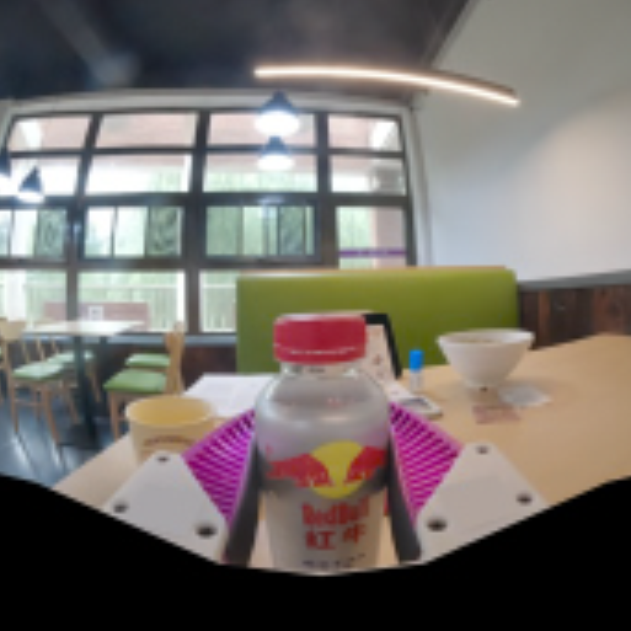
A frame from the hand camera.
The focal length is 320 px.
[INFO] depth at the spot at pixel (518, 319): 1.42 meters
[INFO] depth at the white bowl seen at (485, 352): 0.54 meters
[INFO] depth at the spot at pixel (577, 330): 1.08 meters
